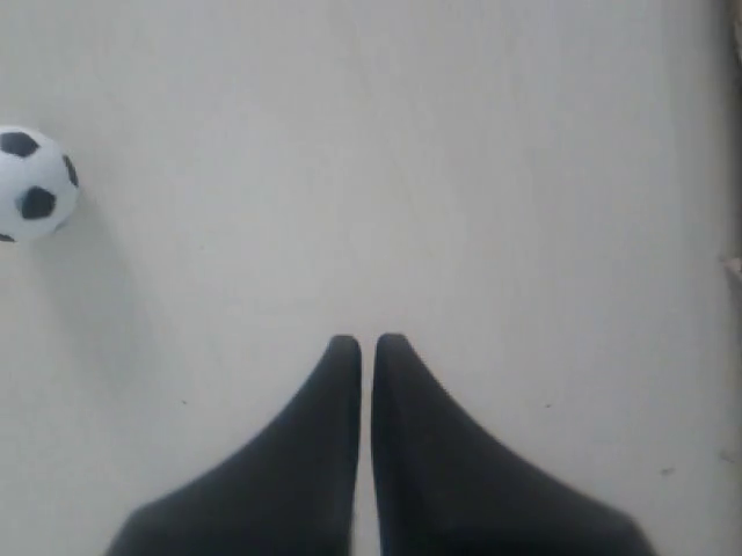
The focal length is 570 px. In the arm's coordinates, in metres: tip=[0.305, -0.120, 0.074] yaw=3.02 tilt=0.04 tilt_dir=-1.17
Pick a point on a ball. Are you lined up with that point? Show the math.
Ball: at (39, 188)
Where the gripper would land: (377, 259)
Offset right in the picture ≈ -0.098 m
Offset up in the picture ≈ 0.032 m
Picture right, in the arm's axes = (cos(yaw), sin(yaw)) = (cos(3.02), sin(3.02)) = (-0.993, 0.121)
Picture up, in the arm's axes = (-sin(yaw), cos(yaw)) = (-0.121, -0.993)
Move = offset right × picture right + offset up × picture up = -0.098 × (-0.993, 0.121) + 0.032 × (-0.121, -0.993) = (0.093, -0.044) m
Target = tip + move = (0.305, -0.120) + (0.093, -0.044) = (0.398, -0.164) m
Distance to move = √(0.093² + (-0.044)²) = 0.103 m
Lined up (within 0.02 m)? 0.103 ≥ 0.02, so no
